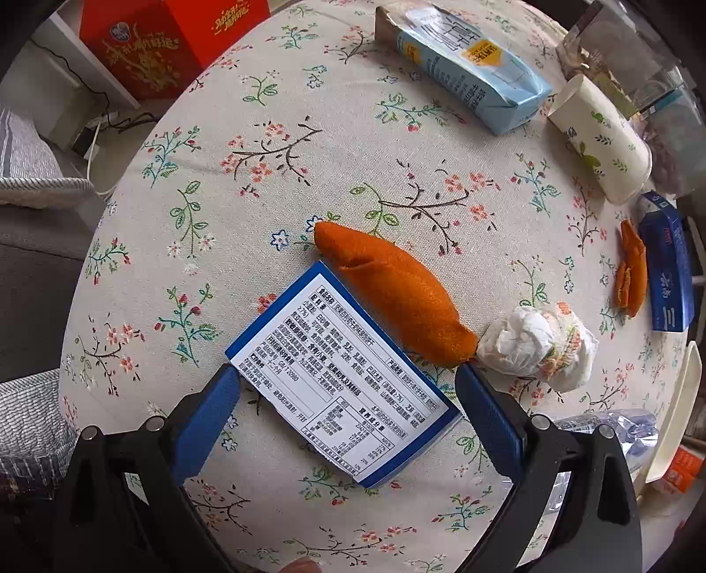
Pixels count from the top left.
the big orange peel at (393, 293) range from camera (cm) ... 10.4
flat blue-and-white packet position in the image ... (342, 375)
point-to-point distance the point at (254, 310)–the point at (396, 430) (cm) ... 8.3
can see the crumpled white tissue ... yes
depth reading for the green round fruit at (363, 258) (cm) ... not in view
